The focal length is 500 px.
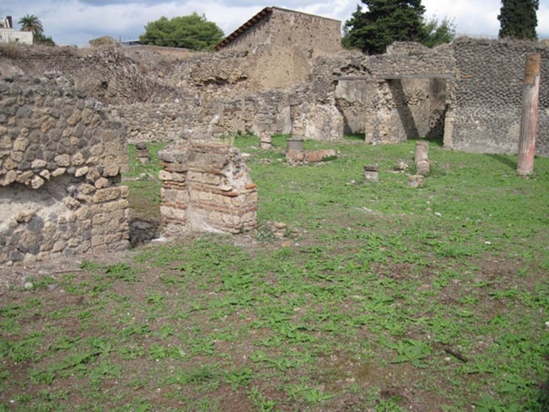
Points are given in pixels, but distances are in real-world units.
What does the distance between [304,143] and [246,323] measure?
591 inches

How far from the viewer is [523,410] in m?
3.32

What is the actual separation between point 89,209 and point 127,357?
8.46ft

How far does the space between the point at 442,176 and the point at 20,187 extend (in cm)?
1025

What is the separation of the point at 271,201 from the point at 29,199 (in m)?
4.44

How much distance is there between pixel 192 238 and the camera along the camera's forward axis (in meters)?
6.78

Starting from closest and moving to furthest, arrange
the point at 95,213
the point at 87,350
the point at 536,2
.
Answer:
the point at 87,350 < the point at 95,213 < the point at 536,2

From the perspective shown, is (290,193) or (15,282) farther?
(290,193)

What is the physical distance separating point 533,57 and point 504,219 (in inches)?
310

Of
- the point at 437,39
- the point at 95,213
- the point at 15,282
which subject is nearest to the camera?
the point at 15,282

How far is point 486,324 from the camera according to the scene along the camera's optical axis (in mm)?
4562

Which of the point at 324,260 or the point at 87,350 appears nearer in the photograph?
the point at 87,350

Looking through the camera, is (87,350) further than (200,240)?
No

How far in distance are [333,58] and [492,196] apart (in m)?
12.7

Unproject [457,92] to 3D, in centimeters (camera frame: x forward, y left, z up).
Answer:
(1903, -696, 433)

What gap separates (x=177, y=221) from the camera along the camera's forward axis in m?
7.20

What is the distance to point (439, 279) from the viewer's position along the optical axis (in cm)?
556

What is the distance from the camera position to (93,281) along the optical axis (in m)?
5.24

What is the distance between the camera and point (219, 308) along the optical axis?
190 inches

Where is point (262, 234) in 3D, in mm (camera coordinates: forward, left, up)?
(6965, 160, -399)

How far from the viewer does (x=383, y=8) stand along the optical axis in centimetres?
3195

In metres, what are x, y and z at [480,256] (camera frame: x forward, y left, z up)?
(6.33, -2.60, -0.63)

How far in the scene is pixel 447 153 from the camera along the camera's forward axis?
17.7 m
